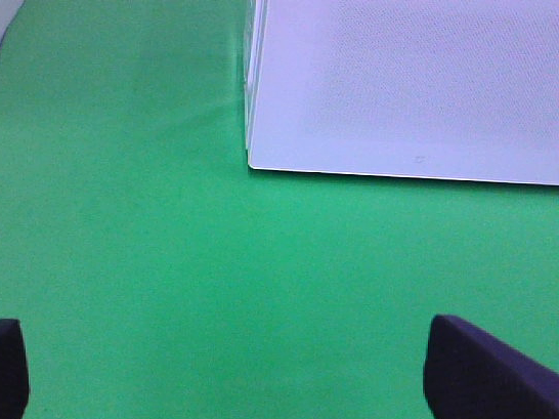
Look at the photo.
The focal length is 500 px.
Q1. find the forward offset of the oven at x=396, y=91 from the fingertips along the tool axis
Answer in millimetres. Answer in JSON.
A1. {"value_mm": 337}

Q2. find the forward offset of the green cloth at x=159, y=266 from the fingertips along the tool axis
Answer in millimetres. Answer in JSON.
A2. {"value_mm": 284}

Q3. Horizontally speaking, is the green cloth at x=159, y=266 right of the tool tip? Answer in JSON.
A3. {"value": false}

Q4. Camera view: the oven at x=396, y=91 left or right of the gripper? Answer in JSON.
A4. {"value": "right"}

